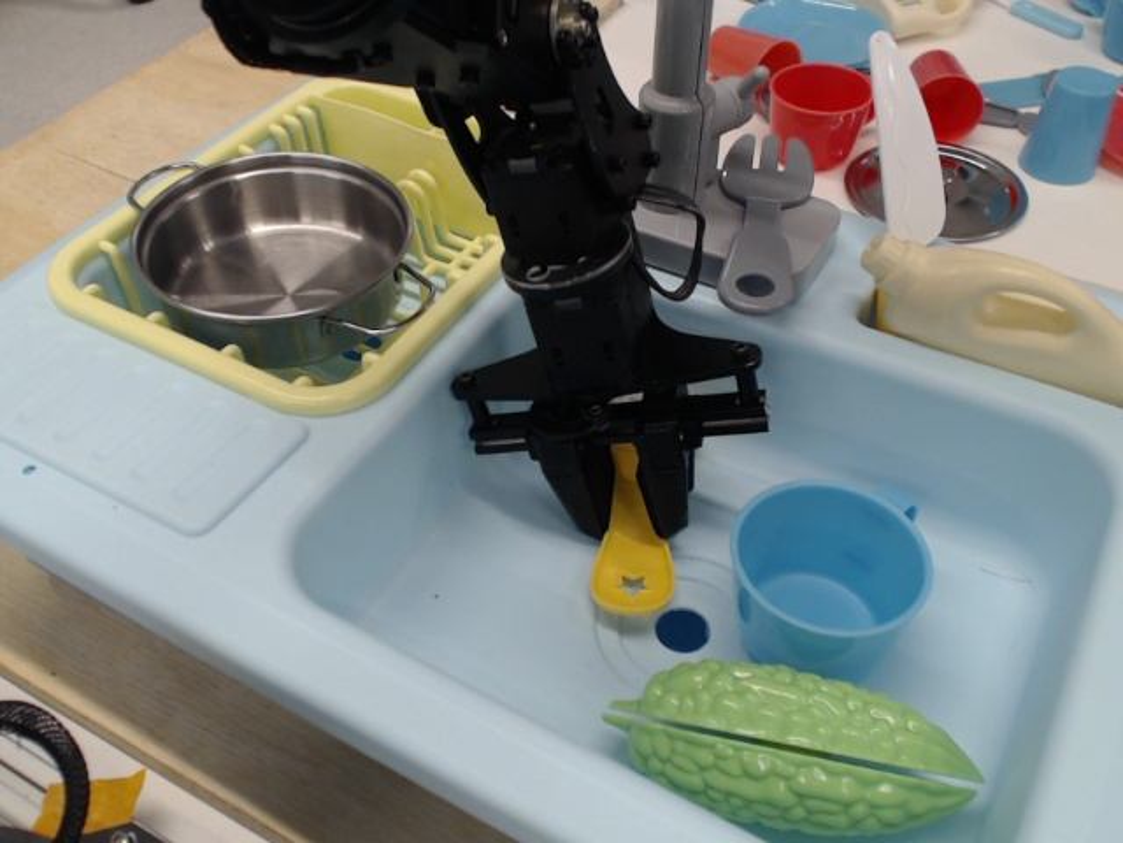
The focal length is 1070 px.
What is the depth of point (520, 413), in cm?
36.5
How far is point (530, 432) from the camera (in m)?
0.350
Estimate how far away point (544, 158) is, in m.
0.286
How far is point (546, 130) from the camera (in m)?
0.301
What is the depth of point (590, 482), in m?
0.367
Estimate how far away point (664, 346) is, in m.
0.343
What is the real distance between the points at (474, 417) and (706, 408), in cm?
7.8
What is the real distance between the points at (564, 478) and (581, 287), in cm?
8.0
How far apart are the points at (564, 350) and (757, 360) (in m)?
0.059
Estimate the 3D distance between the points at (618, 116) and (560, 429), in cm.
10.6
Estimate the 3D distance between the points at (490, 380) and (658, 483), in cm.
6.5
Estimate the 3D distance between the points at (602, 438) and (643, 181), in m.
0.088
